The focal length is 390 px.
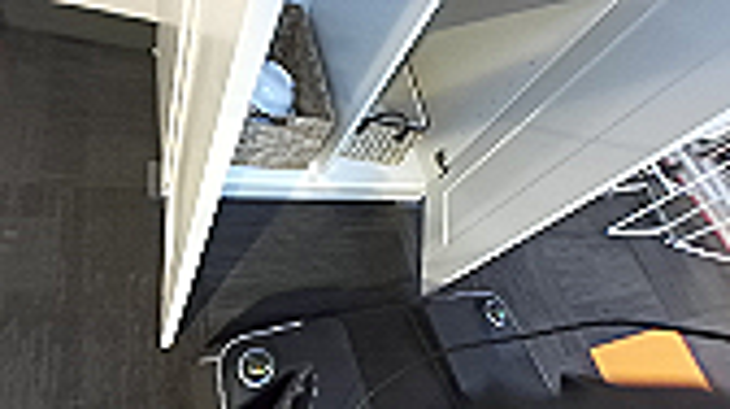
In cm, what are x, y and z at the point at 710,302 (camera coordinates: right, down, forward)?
(166.9, 41.5, 183.9)

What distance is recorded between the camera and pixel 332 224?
115.1cm

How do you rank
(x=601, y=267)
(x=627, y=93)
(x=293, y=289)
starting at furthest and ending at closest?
(x=601, y=267) → (x=293, y=289) → (x=627, y=93)

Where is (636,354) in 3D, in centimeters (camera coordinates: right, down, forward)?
(101.6, 51.1, 141.9)

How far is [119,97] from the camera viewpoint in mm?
1040

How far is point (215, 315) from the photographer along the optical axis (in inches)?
34.58

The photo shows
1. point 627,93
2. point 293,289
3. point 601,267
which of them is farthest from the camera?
point 601,267

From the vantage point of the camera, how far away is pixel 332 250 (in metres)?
1.105

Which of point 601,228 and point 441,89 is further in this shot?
point 601,228

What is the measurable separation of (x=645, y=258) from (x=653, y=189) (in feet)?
2.008

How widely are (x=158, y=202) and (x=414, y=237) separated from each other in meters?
0.751

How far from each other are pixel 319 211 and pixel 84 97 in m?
0.674

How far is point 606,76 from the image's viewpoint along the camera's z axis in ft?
2.378

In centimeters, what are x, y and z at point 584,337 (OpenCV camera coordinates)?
(78.9, 42.8, 136.1)

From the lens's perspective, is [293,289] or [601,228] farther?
[601,228]

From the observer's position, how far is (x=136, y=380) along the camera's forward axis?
75.3 cm

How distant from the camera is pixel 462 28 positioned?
3.730 ft

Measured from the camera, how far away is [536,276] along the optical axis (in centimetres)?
141.7

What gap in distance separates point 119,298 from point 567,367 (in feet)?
4.254

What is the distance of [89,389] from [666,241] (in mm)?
2429

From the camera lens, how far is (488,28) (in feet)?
3.412

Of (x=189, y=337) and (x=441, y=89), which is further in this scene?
(x=441, y=89)

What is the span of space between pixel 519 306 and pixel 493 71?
0.764 metres
